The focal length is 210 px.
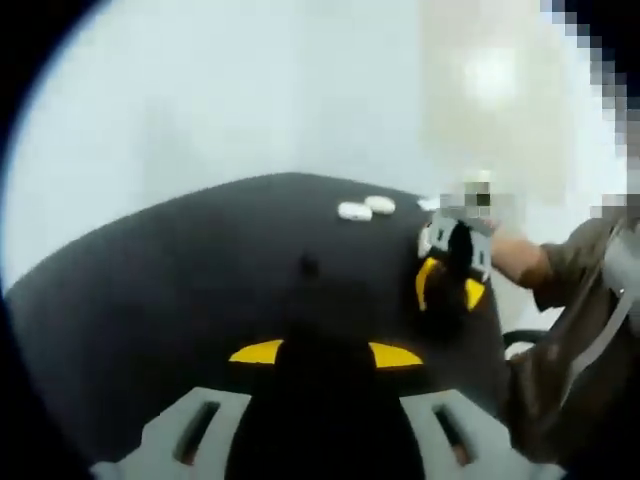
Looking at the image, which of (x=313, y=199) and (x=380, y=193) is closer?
(x=313, y=199)

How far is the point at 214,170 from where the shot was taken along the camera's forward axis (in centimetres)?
55.3

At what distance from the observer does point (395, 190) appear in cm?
69.0

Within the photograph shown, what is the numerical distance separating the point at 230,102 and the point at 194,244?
20.38 inches

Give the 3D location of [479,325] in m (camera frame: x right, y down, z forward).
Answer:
(0.147, 0.077, 0.155)

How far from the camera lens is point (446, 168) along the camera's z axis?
59.5cm

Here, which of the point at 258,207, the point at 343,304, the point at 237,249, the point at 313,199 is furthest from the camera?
the point at 313,199

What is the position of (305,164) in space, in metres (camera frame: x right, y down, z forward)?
(-0.092, -0.345, 0.849)

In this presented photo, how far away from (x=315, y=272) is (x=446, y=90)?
72.5 cm

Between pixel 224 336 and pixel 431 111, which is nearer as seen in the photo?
pixel 224 336

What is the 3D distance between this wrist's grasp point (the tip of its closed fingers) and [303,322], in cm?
3.7

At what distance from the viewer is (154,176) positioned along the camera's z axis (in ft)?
1.257

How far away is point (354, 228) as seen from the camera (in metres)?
0.334

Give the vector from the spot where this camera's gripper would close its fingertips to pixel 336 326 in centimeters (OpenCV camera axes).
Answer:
(1.0, 1.2, 3.1)

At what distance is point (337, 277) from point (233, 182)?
1.852 ft

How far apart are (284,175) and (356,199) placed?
385 mm

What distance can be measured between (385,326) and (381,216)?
278 mm

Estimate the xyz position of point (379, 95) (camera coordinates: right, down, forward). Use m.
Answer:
(0.185, -0.532, 0.595)

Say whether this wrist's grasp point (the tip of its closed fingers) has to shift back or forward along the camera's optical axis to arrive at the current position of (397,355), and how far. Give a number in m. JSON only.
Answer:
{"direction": "back", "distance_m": 0.034}

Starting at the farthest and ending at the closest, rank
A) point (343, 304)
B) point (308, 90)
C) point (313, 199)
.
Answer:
point (308, 90)
point (313, 199)
point (343, 304)

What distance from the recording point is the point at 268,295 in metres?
0.179

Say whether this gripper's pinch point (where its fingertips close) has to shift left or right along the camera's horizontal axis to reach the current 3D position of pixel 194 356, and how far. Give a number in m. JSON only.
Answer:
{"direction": "left", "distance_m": 0.089}

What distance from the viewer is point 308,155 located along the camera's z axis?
0.827 metres

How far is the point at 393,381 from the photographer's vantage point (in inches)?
2.71

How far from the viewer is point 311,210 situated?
0.395 meters

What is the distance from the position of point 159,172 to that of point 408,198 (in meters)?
0.708

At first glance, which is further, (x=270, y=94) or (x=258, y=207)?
(x=270, y=94)
